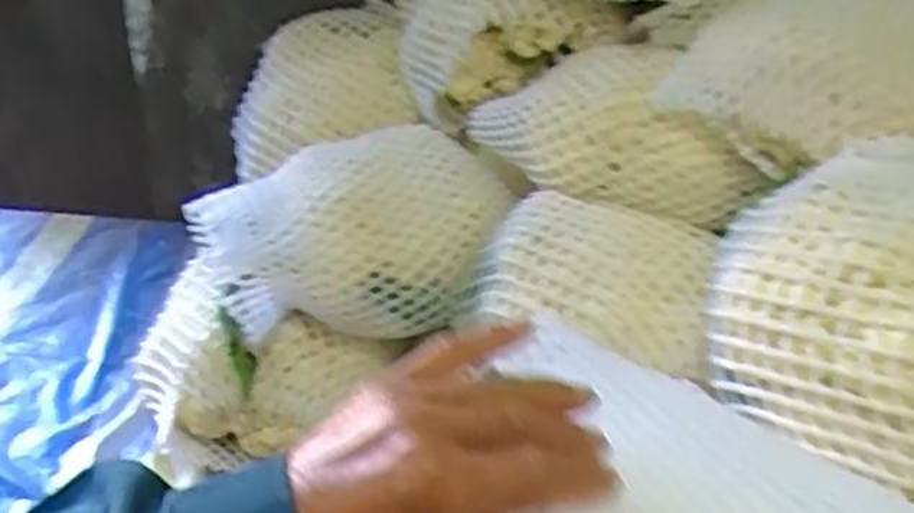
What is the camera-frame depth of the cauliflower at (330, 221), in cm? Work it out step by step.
Edges: (186, 206), (512, 204)
True size parallel to the image plane: about 24.6 cm
Apparent size = sqrt((512 - 186)^2 + (206 - 204)^2) = 326 px
Focal length: about 910 px
Depth = focal length * true size / apparent size = 910 * 24.6 / 326 = 68.7 cm
